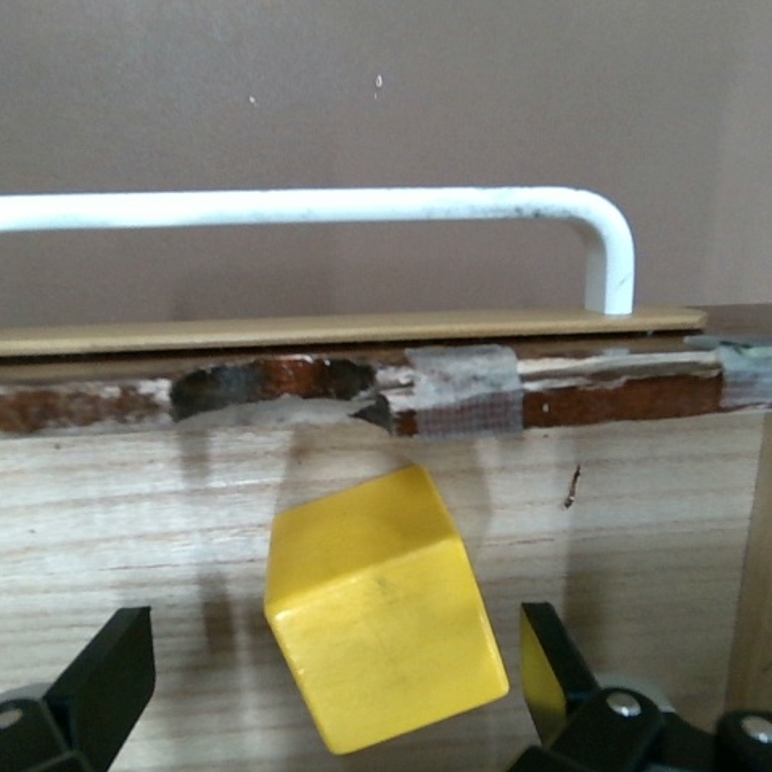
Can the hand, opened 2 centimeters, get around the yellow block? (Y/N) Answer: N.
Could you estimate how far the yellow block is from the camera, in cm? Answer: 14.3 centimeters.
